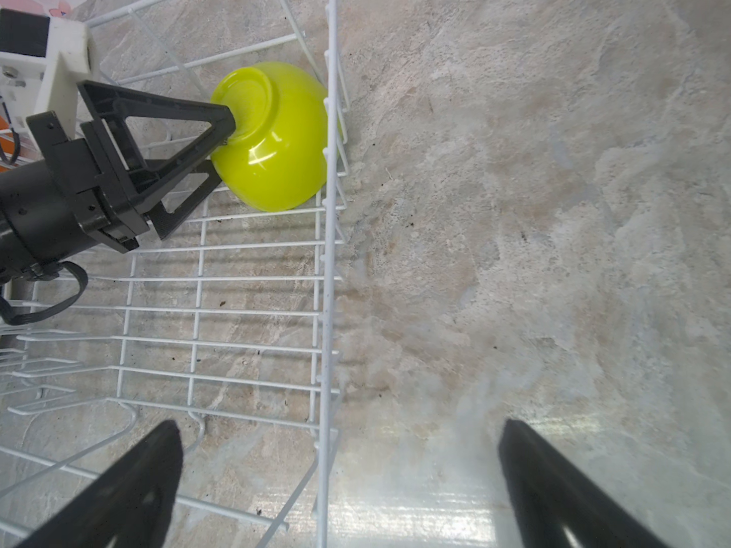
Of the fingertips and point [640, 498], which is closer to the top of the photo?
The fingertips are closer to the top edge than point [640, 498].
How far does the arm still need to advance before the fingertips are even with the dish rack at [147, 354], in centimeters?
Projected onto the approach axis, the distance from the fingertips to the dish rack at [147, 354] comes to 19.4 cm.
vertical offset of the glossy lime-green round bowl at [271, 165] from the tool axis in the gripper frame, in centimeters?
The TCP, moving up or down in the tool frame to center on the glossy lime-green round bowl at [271, 165], needs to go 2.9 cm up.
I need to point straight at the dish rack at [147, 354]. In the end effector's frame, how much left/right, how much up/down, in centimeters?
To line the gripper up with the dish rack at [147, 354] in its own frame, it should move 18.7 cm to the left and 15.1 cm down.
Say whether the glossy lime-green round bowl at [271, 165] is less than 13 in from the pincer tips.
Yes.
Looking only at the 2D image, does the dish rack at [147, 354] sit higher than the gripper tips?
Yes.
